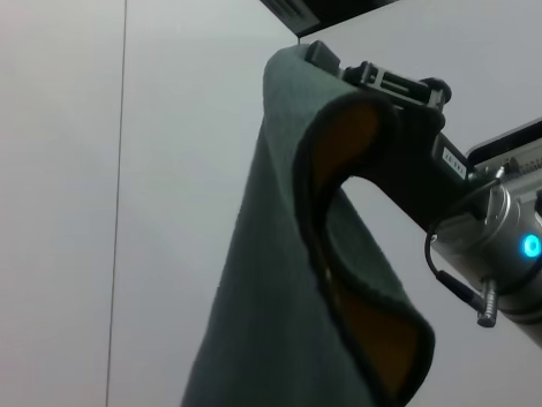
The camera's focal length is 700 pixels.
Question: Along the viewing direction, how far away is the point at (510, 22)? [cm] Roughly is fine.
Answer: approximately 99cm

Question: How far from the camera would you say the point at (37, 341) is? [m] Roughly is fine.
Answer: approximately 0.56m

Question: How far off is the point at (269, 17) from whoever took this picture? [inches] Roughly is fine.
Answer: approximately 43in

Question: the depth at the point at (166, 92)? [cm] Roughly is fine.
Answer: approximately 81cm

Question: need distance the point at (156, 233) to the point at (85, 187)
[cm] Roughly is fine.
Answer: approximately 10cm

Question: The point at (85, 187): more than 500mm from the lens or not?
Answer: yep

